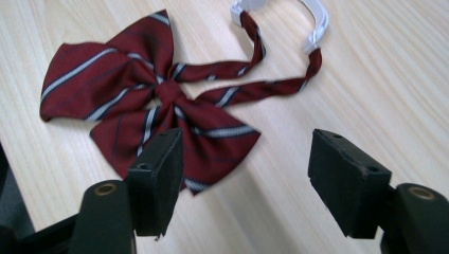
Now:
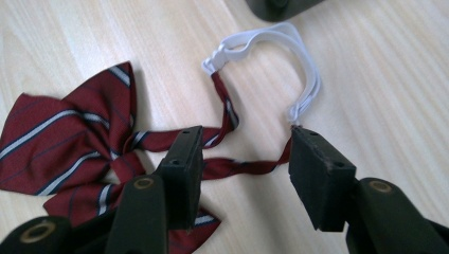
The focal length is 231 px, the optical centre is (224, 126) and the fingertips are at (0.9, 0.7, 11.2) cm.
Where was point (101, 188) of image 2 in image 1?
[146, 113]
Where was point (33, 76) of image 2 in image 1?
[73, 31]
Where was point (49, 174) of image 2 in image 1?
[96, 101]
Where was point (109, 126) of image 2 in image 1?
[151, 61]
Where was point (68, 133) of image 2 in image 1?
[111, 68]
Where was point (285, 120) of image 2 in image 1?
[302, 52]
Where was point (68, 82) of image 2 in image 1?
[106, 32]
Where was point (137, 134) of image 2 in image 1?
[177, 65]
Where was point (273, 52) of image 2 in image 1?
[285, 3]
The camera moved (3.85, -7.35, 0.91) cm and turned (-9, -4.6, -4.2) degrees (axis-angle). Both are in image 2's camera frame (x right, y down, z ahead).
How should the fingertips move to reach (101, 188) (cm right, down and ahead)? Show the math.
Match in image 1: (146, 113)
Lens distortion: small
Without the rotation = (146, 113) rotated by (9, 4.6, 4.2) degrees = (167, 72)
Shift in y = 72 - 188 = -116 px
Pixels from centre = 72 - 126 = -54 px
Depth = (focal length · move down - pixels from centre · move ahead) / shift = (231 · (-7.35) - (-54) · 0.91) / (-116) = (-1697.85 - (-49.14)) / (-116) = -1648.71 / (-116) = 14.2 cm
Right of the camera = (x - centre x) · depth / focal length = (101 - 224) · 14.2 / 231 = -7.6 cm
Down from the camera = (y - centre y) · depth / focal length = (188 - 126) · 14.2 / 231 = 3.8 cm
Offset = (right, down, depth) - fingertips = (-7.6, 3.8, 14.2) - (0.9, 0.7, 11.2) = (-8.5, 3.1, 3.0) cm
Between the fingers? no
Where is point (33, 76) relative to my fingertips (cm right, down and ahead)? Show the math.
Match in image 1: (73, 31)
Lens distortion: small
Without the rotation = (73, 31) rotated by (9, 4.6, 4.2) degrees = (96, -20)
Shift in y = -20 - 76 = -96 px
Pixels from centre = -20 - 126 = -146 px
Depth = (focal length · move down - pixels from centre · move ahead) / shift = (231 · (-7.35) - (-146) · 0.91) / (-96) = (-1697.85 - (-132.86)) / (-96) = -1564.99 / (-96) = 16.3 cm
Right of the camera = (x - centre x) · depth / focal length = (33 - 224) · 16.3 / 231 = -13.5 cm
Down from the camera = (y - centre y) · depth / focal length = (76 - 126) · 16.3 / 231 = -3.5 cm
Offset = (right, down, depth) - fingertips = (-13.5, -3.5, 16.3) - (0.9, 0.7, 11.2) = (-14.4, -4.2, 5.1) cm
Between the fingers? no
